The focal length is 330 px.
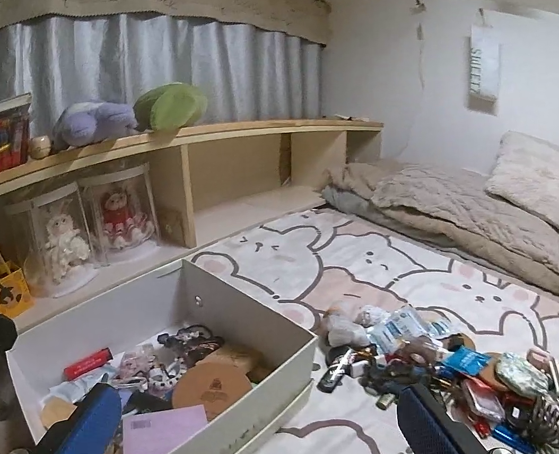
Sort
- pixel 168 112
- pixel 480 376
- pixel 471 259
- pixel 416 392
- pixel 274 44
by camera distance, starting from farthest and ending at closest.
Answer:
pixel 274 44 → pixel 471 259 → pixel 168 112 → pixel 480 376 → pixel 416 392

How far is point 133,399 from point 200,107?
57.9 centimetres

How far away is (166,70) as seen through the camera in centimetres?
89.8

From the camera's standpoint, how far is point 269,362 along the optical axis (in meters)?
0.413

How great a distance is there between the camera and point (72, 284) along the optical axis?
58.1 centimetres

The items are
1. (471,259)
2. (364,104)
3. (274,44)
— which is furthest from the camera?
(364,104)

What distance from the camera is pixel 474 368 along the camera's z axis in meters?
0.415

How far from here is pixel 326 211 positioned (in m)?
1.085

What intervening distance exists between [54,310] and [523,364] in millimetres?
855

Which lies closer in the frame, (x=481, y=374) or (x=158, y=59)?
(x=481, y=374)

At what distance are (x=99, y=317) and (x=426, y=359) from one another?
490 millimetres

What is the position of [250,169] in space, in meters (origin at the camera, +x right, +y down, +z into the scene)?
(-0.105, -0.215, 1.214)

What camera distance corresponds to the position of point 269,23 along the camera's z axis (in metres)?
1.144

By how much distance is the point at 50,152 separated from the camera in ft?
1.522

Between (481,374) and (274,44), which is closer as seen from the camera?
(481,374)

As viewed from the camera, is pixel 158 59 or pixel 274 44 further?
pixel 274 44

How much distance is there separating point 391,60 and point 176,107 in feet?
3.604

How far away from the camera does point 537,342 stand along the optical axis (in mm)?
498

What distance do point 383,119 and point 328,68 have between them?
0.379 meters

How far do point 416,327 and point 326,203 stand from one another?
71.2 centimetres

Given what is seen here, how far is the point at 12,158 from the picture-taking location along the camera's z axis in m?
0.414

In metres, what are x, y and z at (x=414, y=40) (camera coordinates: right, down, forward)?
(0.582, -0.842, 1.181)

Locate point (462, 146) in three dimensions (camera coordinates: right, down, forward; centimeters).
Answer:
(75.7, -37.2, 119.9)
